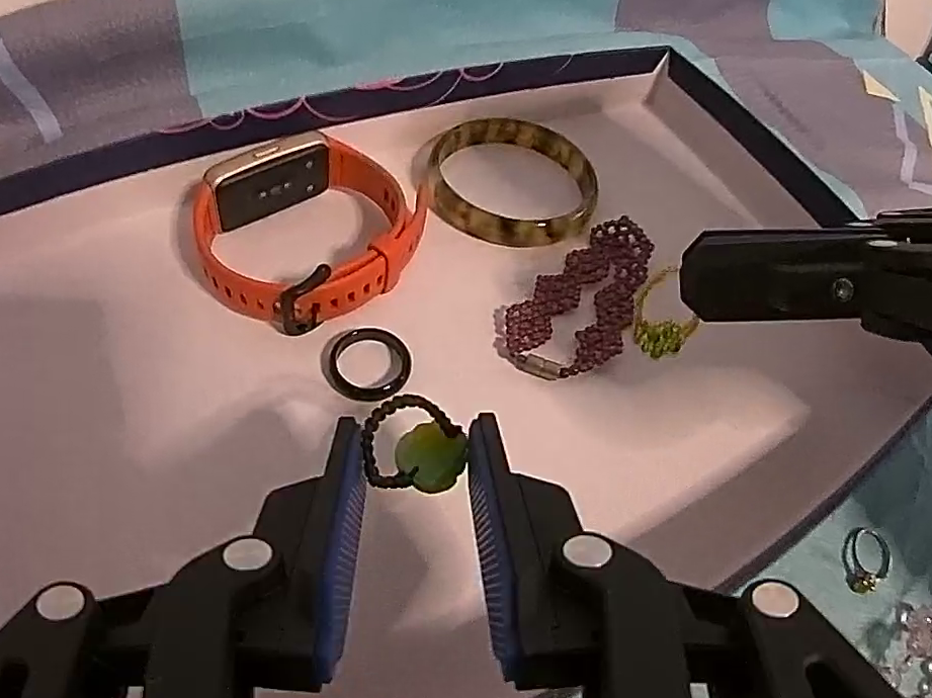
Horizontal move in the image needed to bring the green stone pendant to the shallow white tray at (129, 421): left.
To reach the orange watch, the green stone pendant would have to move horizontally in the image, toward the left.
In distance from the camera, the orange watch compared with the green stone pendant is farther.
